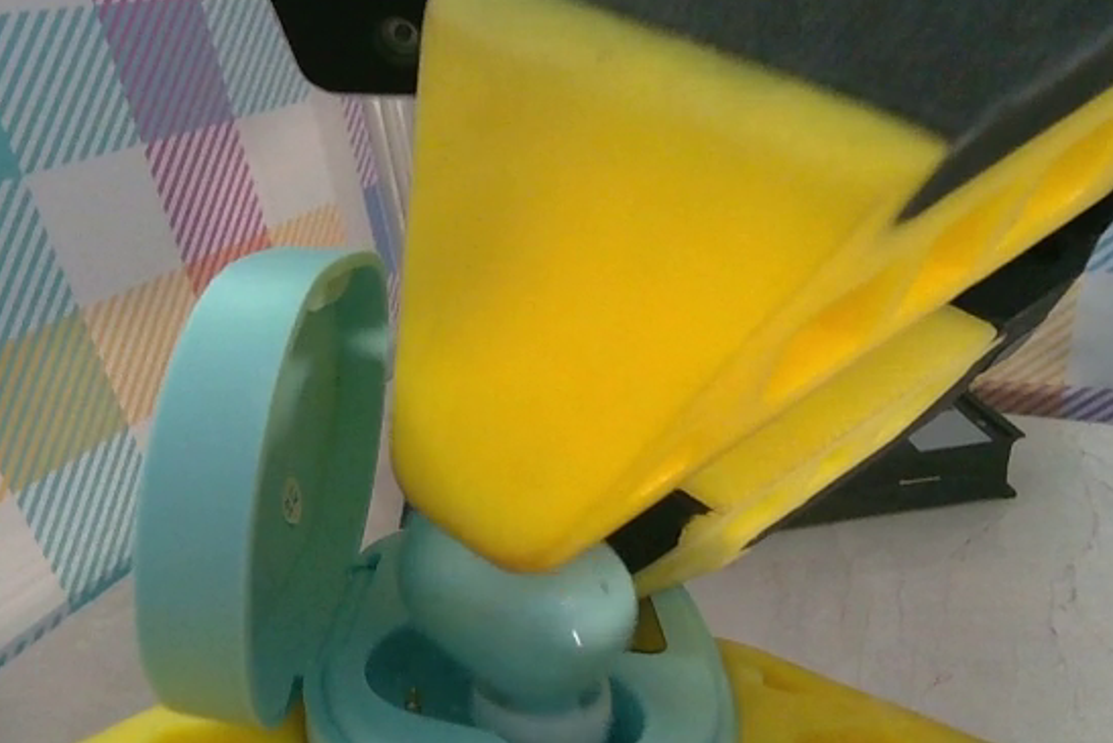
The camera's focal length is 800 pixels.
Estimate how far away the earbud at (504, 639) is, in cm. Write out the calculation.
True size ≈ 1.7 cm
Edge pixels: (415, 625), (618, 658)
Size in the image = √((618 - 415)² + (658 - 625)²) = 206 px
Depth = focal length × true size / size in the image = 800 × 1.7 / 206 = 6.6 cm
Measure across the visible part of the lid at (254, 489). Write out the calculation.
True size ≈ 3.7 cm
Edge pixels: (219, 717), (293, 249)
Size in the image = √((293 - 219)² + (717 - 249)²) = 474 px
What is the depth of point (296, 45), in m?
0.135
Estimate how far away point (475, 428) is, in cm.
5.6
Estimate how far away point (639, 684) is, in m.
0.068
